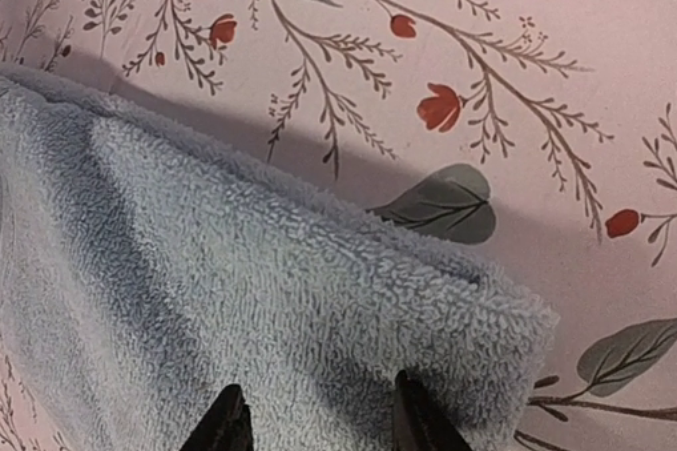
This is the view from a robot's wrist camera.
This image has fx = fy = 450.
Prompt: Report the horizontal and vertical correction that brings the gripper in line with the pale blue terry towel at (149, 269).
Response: 5.2 cm left; 0.3 cm up

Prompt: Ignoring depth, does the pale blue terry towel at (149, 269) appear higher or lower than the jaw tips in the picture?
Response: Higher

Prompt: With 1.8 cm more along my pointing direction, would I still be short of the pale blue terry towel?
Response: Yes

